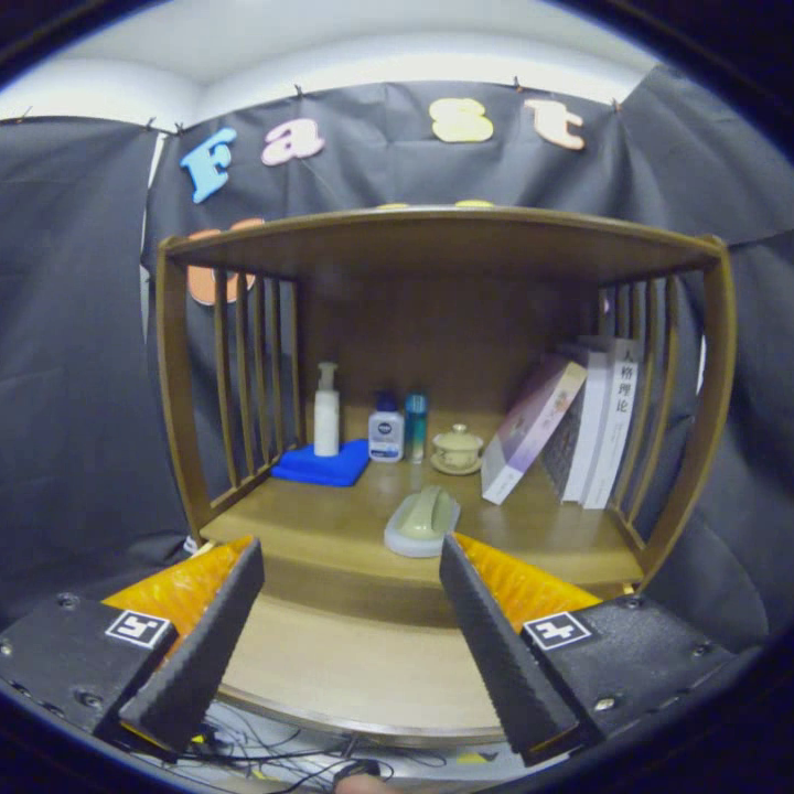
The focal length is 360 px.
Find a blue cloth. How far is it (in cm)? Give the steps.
Location: (313, 470)
Edge pixels: (271, 473), (367, 461)
Apparent span = √((367 - 271)² + (473 - 461)²) = 97 px
Real span ≈ 16.0 cm
Depth = focal length · real span / apparent span = 360 · 16.0 / 97 = 59.4 cm
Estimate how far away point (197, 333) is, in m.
1.027
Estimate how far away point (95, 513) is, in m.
0.879
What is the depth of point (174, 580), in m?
0.094
